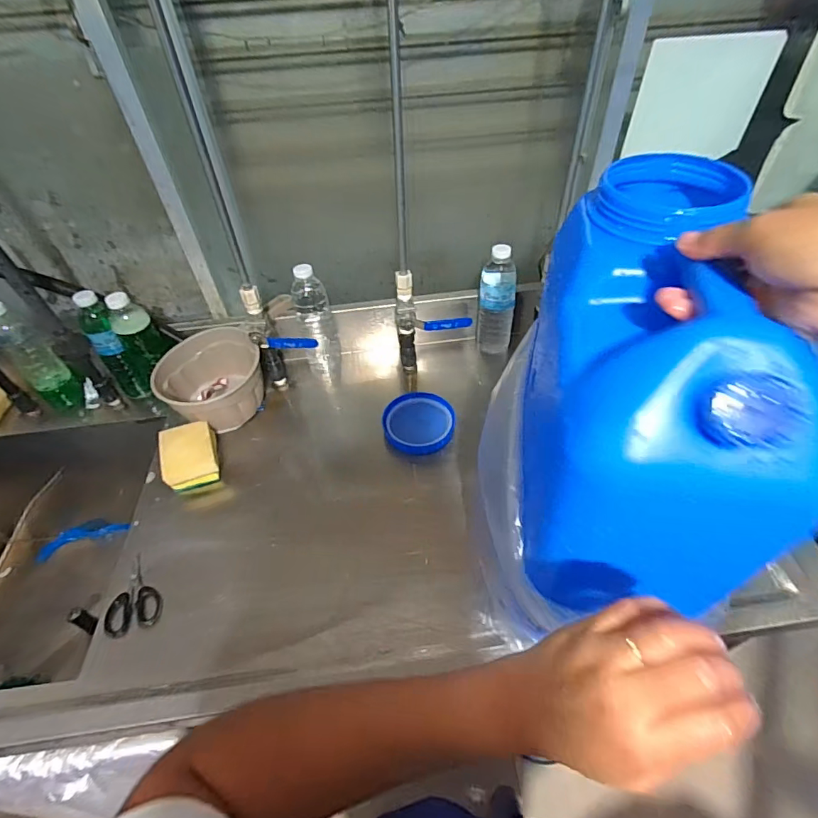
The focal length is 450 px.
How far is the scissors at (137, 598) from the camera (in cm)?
60.7
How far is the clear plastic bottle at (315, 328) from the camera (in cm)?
83.8
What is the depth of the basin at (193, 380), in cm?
78.5
